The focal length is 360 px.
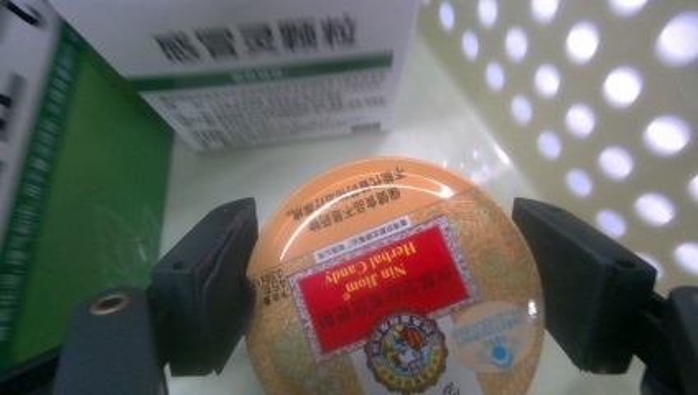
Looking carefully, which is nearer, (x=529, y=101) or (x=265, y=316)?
(x=265, y=316)

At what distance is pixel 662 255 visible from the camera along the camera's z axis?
9.7 centimetres

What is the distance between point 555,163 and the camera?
11.7 cm

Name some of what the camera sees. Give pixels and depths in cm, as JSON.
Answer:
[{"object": "basket wall", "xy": [593, 106], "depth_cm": 9.6}, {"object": "round tin", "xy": [395, 278], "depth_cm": 7.3}]

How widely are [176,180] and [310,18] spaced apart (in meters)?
0.08

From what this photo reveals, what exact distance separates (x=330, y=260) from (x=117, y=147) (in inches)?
2.90

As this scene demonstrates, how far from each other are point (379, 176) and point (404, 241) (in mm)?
15

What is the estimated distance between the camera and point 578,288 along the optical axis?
7.2cm

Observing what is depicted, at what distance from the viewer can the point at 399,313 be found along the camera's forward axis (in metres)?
0.07

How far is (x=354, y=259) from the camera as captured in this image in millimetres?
73

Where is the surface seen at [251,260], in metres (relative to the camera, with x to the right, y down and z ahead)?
(-0.021, 0.014, 0.076)

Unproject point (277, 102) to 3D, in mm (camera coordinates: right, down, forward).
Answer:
(-22, -29, 109)

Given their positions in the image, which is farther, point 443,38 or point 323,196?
point 443,38

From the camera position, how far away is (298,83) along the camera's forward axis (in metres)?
0.10

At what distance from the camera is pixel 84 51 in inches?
3.47

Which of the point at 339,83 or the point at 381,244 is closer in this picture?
the point at 381,244

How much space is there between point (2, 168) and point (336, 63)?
0.07m

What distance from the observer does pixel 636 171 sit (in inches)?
3.68
